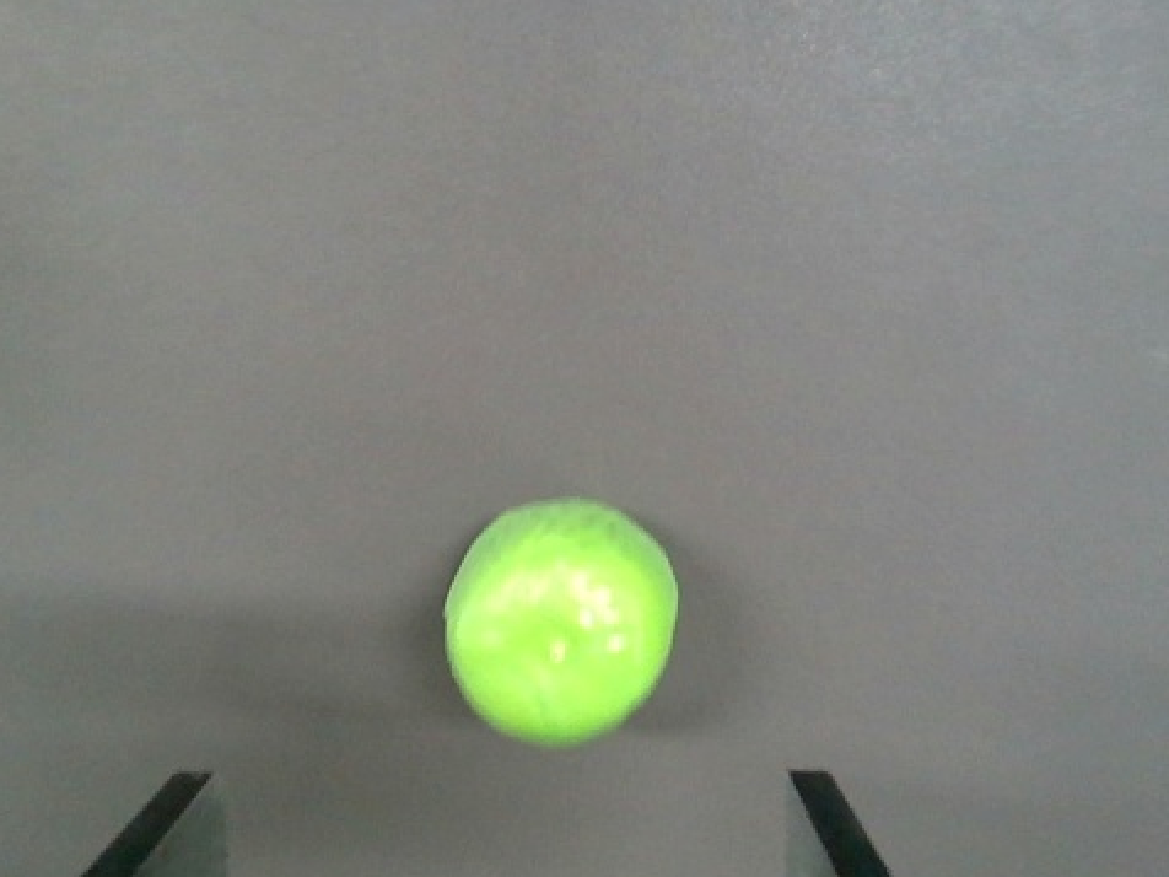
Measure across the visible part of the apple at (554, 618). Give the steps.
Actual span ≈ 7.1 cm
Edges: (457, 570), (661, 672)
Apparent span = √((661 - 457)² + (672 - 570)²) = 228 px
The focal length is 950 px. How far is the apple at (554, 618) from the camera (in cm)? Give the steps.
Depth = focal length · actual span / apparent span = 950 · 7.1 / 228 = 29.6 cm
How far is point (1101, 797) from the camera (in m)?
0.34
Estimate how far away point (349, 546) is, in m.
0.34
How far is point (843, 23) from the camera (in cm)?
31.0
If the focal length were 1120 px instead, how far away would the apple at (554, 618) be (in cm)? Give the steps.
Depth = focal length · actual span / apparent span = 1120 · 7.1 / 228 = 34.9 cm
